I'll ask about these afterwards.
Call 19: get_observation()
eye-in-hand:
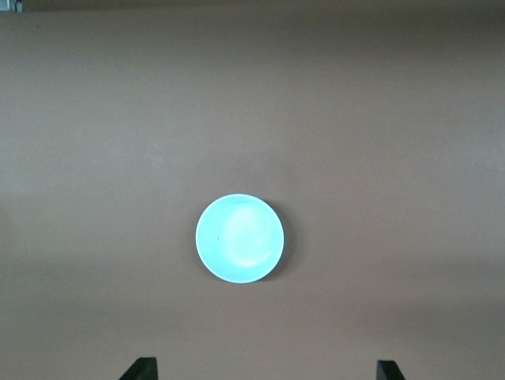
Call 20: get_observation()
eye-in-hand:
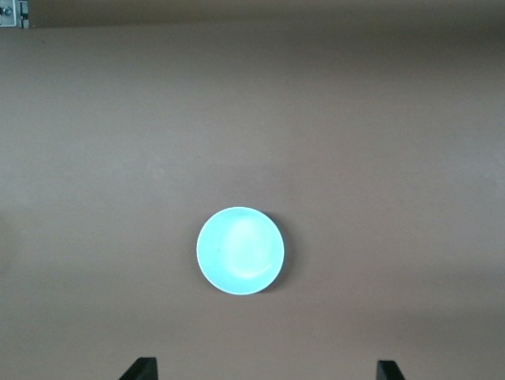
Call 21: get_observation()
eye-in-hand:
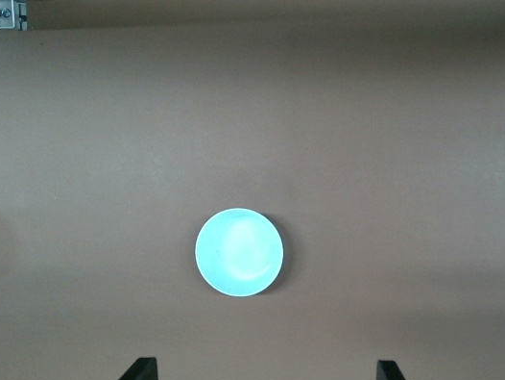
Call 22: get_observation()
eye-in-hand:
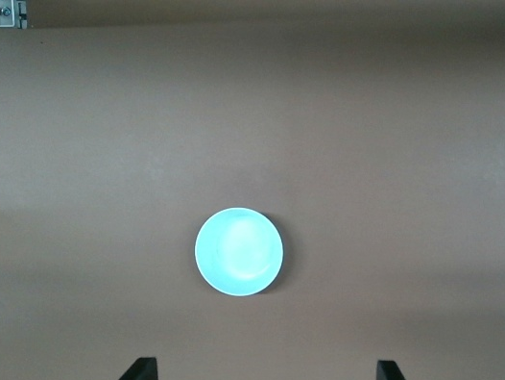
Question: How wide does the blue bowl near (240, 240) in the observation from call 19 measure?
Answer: About 12.4 cm across.

